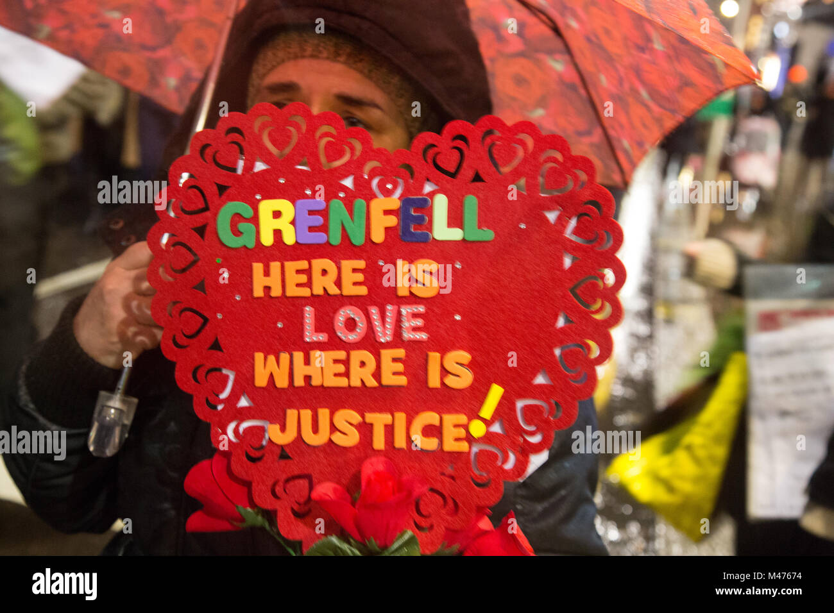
* **depth at the word grenfell at (347, 224):** 62.8 centimetres
* **estimated 3D distance, the spot at pixel (242, 468) to the bouquet of roses at (350, 512):** 8.9 centimetres
* **direct distance the cut-out heart shape at (382, 307)–the clear plastic object at (111, 419):** 24.4 centimetres
* **estimated depth of the clear plastic object at (111, 419):** 66.9 centimetres
* **depth to the cut-out heart shape:** 62.9 centimetres
